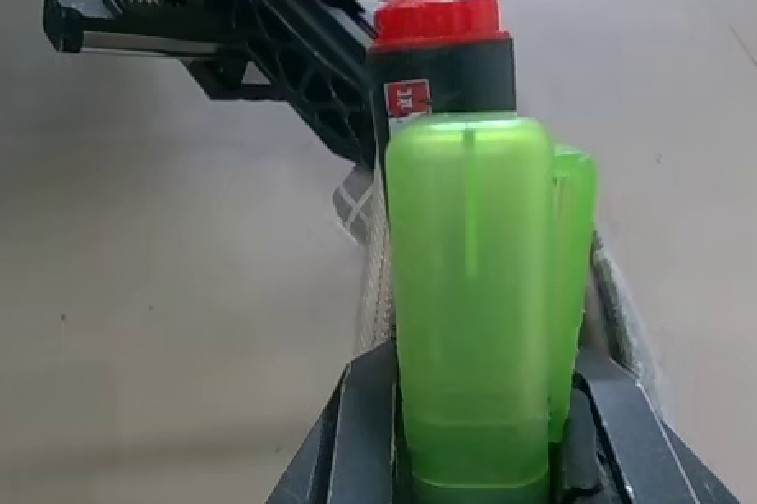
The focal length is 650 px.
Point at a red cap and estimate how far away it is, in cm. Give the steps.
Location: (432, 17)
Opposite edges: (377, 24), (498, 10)
Apparent size = √((498 − 377)² + (24 − 10)²) = 122 px
Actual size ≈ 1.6 cm
Distance = focal length × actual size ÷ apparent size = 650 × 1.6 ÷ 122 = 8.5 cm
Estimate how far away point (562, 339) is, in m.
0.069
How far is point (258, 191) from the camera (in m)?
0.230
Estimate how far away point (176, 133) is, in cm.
23.7
